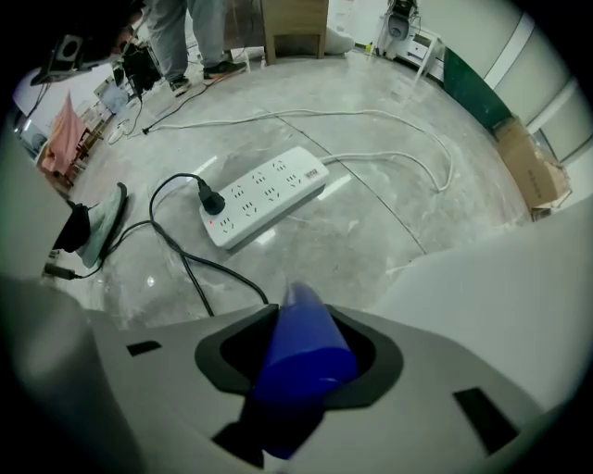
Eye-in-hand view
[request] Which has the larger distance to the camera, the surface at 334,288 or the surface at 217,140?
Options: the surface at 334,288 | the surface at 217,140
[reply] the surface at 217,140
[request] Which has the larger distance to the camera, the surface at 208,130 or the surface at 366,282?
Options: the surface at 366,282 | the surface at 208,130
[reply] the surface at 208,130
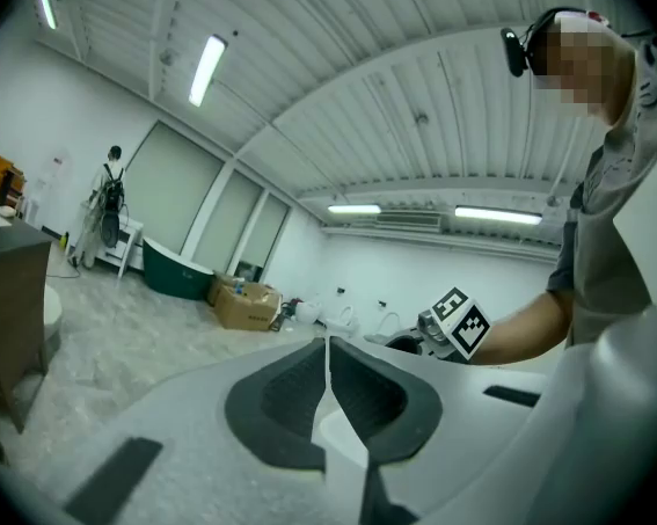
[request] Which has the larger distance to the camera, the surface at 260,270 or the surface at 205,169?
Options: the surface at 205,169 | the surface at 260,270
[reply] the surface at 260,270
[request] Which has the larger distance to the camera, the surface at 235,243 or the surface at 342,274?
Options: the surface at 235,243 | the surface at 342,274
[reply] the surface at 342,274
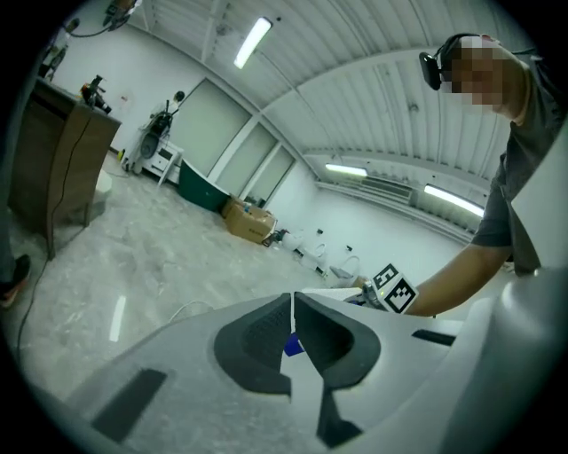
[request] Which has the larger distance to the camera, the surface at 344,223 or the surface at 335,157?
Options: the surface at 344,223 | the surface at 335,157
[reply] the surface at 344,223
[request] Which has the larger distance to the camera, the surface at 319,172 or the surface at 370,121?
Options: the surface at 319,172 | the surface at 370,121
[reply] the surface at 319,172
